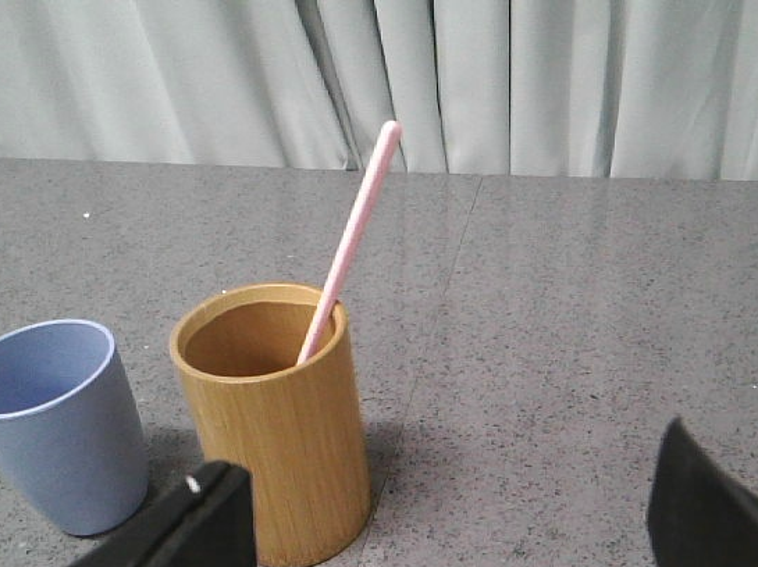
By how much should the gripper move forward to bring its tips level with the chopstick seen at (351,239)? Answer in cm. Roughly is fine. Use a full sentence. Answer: The forward offset of the chopstick seen at (351,239) from the gripper's fingertips along the approach axis is 21 centimeters.
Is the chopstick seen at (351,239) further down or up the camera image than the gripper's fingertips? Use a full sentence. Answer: The chopstick seen at (351,239) is further up in the camera image.
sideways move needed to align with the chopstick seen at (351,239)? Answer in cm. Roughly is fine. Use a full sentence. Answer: The side-to-side move that centers the gripper on the chopstick seen at (351,239) is 4 centimeters left.
